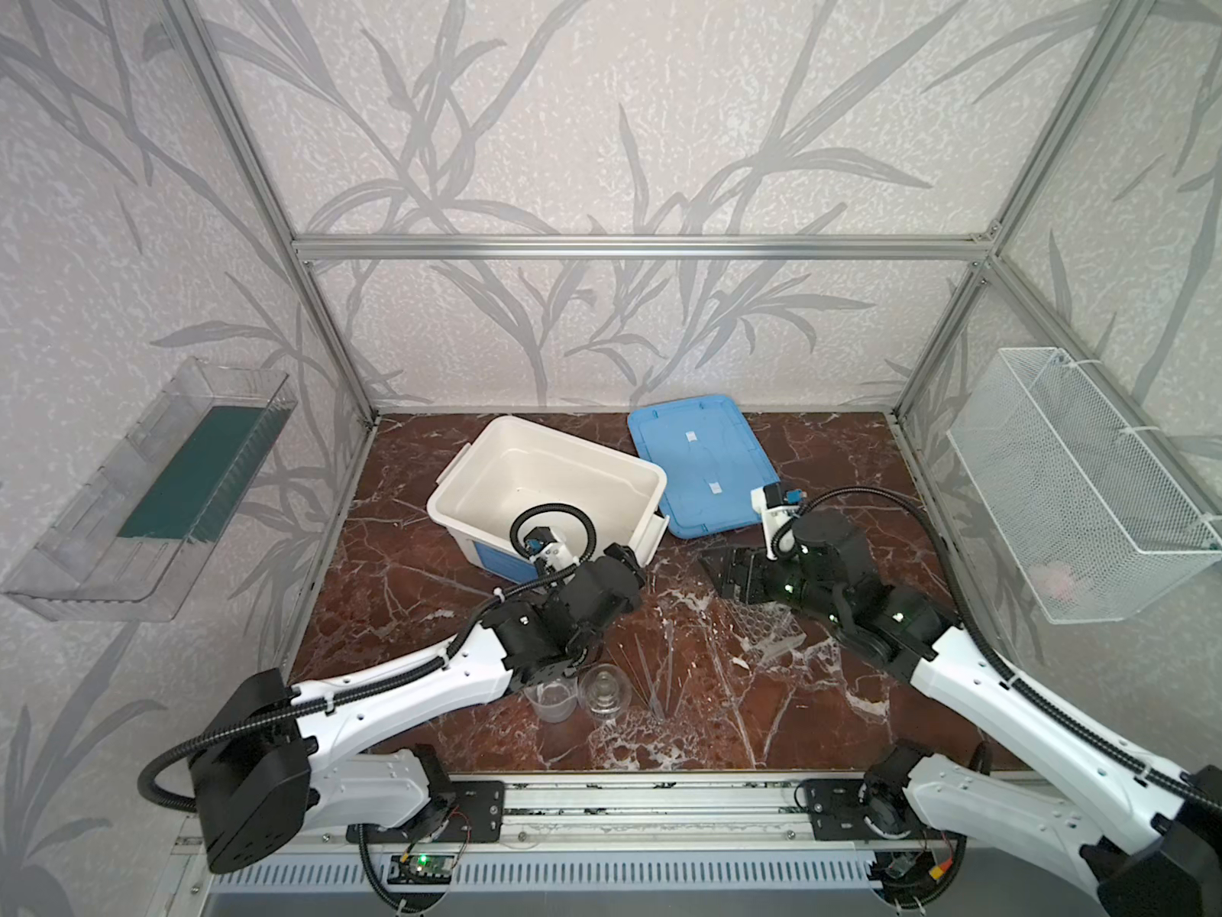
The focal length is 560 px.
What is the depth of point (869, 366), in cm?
120.8
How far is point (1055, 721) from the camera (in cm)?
44.8
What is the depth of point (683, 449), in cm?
116.9
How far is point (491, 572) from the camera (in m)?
0.976
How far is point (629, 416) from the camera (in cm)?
121.6
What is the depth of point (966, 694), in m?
0.491
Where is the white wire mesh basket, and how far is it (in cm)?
(1104, 536), 63.0 cm
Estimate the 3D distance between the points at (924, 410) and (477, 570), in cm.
99.1
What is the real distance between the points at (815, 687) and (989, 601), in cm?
40.2
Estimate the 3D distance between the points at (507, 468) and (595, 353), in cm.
32.4
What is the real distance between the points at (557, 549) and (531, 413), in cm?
56.8
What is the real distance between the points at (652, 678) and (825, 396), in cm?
75.8
